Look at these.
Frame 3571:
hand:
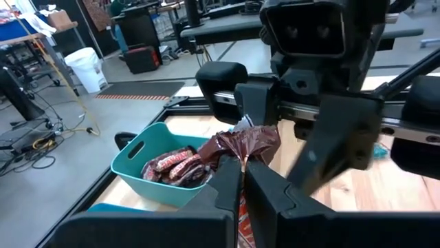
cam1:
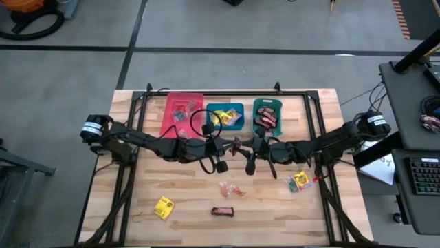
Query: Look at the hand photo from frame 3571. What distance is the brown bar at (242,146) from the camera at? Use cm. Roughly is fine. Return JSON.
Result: {"value_cm": 11}
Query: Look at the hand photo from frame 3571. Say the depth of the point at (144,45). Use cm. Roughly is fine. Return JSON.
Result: {"value_cm": 403}
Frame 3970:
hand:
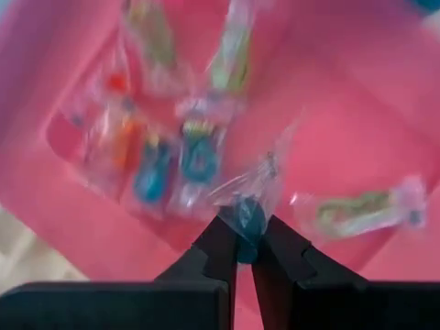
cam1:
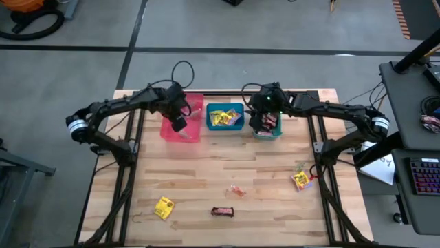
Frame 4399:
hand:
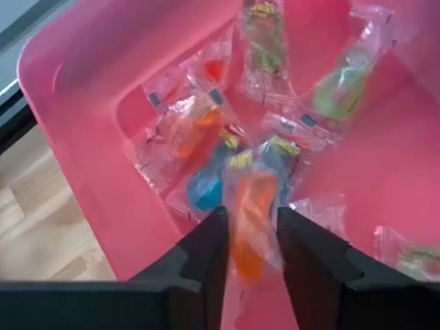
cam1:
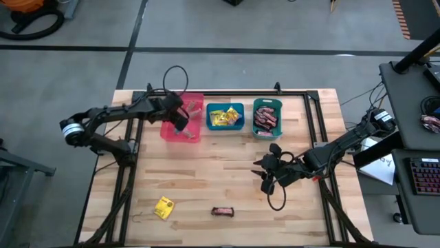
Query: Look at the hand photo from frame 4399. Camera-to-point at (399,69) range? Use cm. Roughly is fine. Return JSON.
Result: {"value_cm": 17}
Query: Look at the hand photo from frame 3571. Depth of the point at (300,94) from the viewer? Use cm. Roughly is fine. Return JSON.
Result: {"value_cm": 16}
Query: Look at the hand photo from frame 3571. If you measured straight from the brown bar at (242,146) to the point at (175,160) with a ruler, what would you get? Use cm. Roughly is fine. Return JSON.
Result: {"value_cm": 33}
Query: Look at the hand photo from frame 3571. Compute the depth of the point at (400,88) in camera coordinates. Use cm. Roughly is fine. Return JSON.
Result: {"value_cm": 42}
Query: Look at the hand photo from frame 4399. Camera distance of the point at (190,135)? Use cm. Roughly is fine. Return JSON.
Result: {"value_cm": 17}
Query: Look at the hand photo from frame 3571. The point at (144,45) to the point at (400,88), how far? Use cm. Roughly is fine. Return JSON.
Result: {"value_cm": 425}
